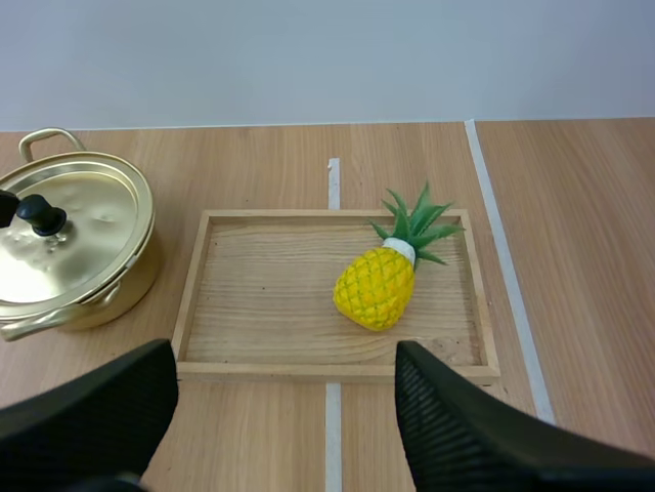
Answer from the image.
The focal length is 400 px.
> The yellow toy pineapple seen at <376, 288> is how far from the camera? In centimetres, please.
29.8 cm.
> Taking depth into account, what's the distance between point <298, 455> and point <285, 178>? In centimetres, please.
roughly 27.6 cm
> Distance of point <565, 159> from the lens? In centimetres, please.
I'd estimate 44.1 cm.
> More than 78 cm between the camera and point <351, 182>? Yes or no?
no
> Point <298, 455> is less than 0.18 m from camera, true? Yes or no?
no
